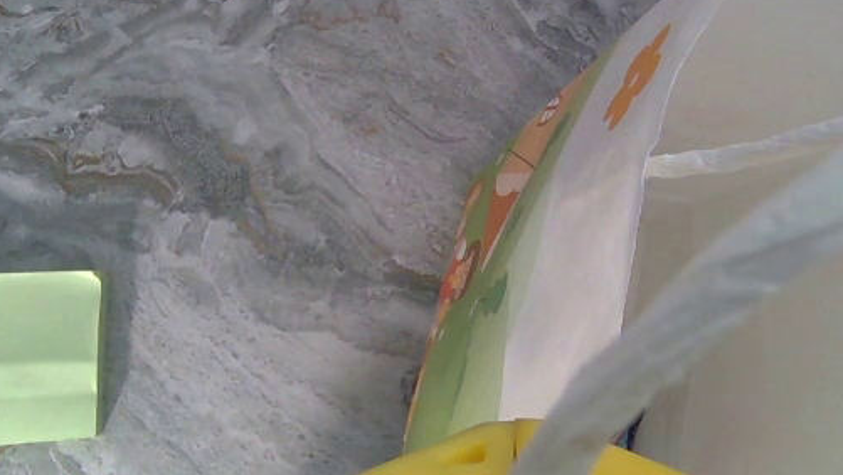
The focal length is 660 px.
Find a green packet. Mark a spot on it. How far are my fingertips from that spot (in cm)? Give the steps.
Where the fingertips would meet: at (510, 455), depth ≈ 9.3 cm
Green packet: at (27, 327), depth ≈ 29.9 cm
Ahead = object depth - fingertip depth = 29.9 - 9.3 = 20.6 cm
Right of the fingertips ≈ -21.8 cm
Down from the fingertips ≈ 2.0 cm
Total distance = √(ahead² + right² + down²) = √(20.6² + (-21.8)² + 2.0²) = 30.1 cm
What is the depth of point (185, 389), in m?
0.322
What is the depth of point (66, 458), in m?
0.304
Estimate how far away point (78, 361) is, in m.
0.302
